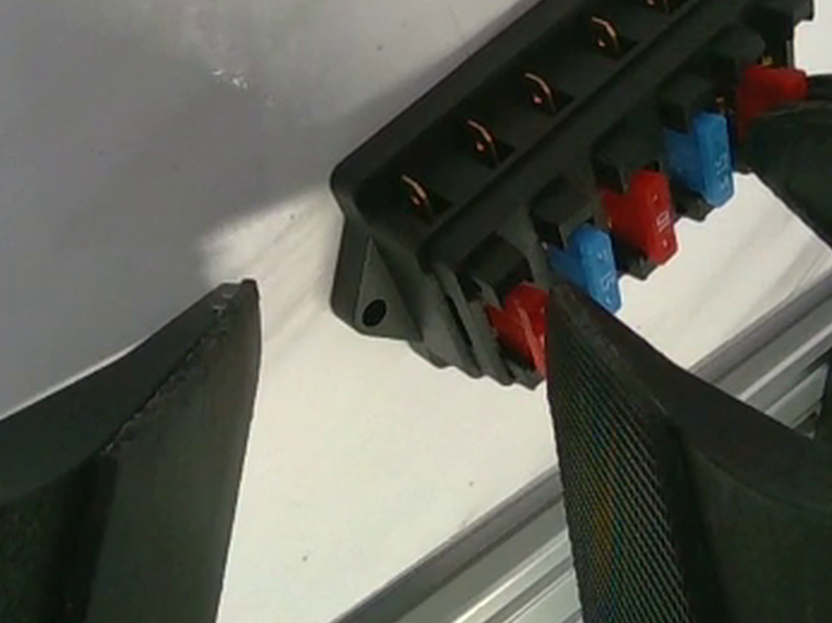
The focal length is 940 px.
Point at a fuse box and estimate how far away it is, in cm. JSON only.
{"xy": [557, 164], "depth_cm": 15.8}
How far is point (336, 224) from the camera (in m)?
0.168
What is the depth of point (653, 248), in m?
0.167
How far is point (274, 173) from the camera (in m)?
0.155
